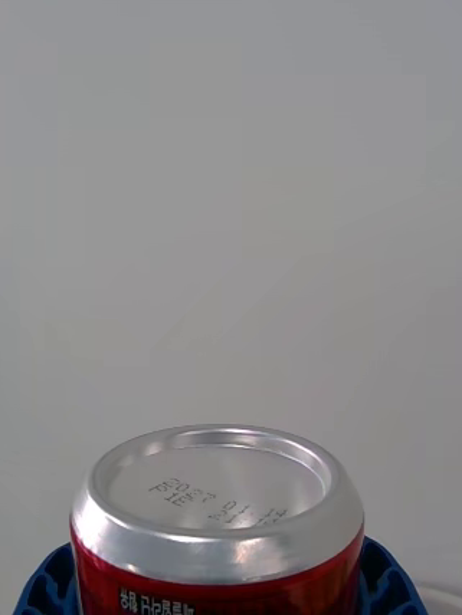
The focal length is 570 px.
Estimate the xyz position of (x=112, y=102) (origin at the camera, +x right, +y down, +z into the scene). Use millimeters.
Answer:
(-63, -109, 309)

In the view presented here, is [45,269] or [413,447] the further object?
[45,269]

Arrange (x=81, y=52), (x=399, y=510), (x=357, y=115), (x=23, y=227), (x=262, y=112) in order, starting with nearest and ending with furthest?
(x=357, y=115) → (x=262, y=112) → (x=399, y=510) → (x=81, y=52) → (x=23, y=227)

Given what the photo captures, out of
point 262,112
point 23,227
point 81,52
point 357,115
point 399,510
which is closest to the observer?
point 357,115

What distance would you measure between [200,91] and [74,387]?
0.22m

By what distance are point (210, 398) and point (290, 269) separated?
9.7 cm

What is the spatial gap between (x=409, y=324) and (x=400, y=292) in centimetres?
1.5

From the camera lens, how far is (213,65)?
0.27m

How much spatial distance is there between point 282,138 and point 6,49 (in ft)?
0.61

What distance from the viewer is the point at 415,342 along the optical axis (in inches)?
10.10

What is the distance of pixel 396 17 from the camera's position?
22.6 centimetres

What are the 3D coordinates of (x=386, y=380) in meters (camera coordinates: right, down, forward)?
(0.074, 0.035, 0.269)

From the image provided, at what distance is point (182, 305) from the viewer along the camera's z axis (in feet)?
1.06

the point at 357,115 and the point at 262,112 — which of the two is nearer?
the point at 357,115

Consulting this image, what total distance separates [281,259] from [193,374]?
0.308 feet

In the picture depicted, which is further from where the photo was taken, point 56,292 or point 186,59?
point 56,292

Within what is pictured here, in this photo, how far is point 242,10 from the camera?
255 mm

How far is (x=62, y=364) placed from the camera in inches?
15.51

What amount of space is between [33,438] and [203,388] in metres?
0.19

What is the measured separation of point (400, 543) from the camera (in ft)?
0.95

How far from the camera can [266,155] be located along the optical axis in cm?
26.9

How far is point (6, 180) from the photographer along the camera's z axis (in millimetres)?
368

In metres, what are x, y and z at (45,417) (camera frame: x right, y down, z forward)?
(-0.142, 0.084, 0.423)
